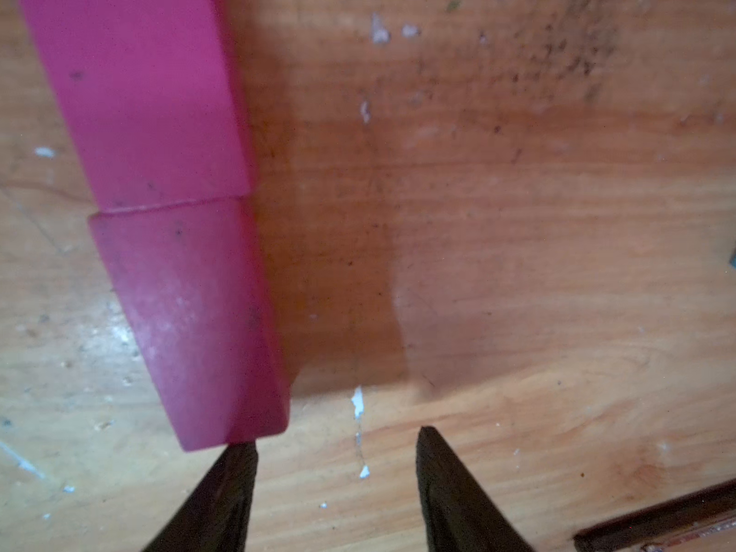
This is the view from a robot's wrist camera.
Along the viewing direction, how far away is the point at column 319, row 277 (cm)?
8.4

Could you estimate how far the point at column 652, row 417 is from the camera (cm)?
14.1

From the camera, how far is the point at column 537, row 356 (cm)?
11.3

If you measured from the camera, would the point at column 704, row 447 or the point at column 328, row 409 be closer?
point at column 328, row 409

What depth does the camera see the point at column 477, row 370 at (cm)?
11.0

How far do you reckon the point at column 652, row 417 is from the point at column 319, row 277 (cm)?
15.3

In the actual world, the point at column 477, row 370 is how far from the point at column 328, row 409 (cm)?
5.2

